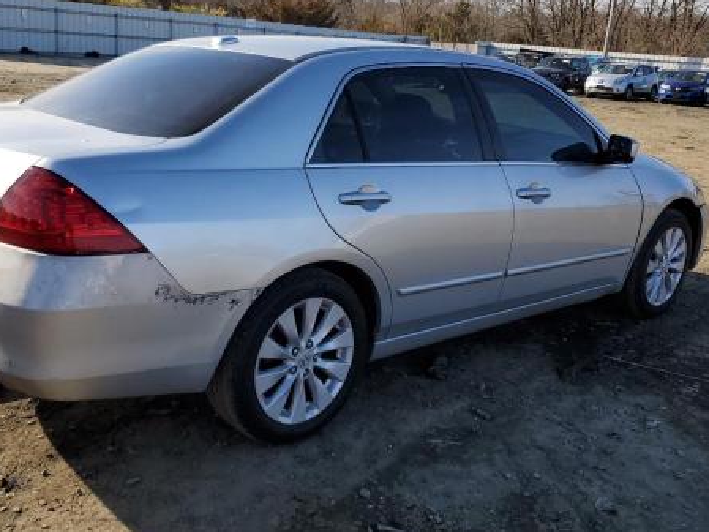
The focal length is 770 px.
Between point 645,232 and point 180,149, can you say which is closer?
point 180,149

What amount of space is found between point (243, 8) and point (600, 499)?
60.8 metres

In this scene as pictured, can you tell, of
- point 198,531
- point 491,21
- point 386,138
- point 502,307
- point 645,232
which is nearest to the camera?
point 198,531

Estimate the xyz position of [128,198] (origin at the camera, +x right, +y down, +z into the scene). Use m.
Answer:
(-0.75, -0.22, 2.49)

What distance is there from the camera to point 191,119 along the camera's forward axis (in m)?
2.93

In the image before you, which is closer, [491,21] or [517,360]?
[517,360]

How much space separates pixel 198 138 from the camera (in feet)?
9.10

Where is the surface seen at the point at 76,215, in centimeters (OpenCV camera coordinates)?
(-89, -16, 241)

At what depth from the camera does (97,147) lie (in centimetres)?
263

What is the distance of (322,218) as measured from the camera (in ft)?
9.85

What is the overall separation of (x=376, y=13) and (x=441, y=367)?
69.5m

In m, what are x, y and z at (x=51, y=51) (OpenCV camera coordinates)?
(-13.11, -9.30, 32.24)

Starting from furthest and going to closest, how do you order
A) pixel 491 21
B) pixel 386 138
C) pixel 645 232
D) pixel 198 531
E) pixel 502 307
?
pixel 491 21 → pixel 645 232 → pixel 502 307 → pixel 386 138 → pixel 198 531

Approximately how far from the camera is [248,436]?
311cm

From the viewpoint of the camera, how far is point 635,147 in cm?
456

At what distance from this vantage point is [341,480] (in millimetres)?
3024

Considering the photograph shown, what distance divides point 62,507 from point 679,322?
407 centimetres

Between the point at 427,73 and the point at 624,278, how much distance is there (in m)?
2.04

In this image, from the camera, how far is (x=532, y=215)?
3982 millimetres

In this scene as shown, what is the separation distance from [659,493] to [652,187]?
7.39 feet

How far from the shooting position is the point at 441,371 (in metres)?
4.07

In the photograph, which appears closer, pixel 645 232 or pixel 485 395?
pixel 485 395

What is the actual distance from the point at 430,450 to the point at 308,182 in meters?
1.25
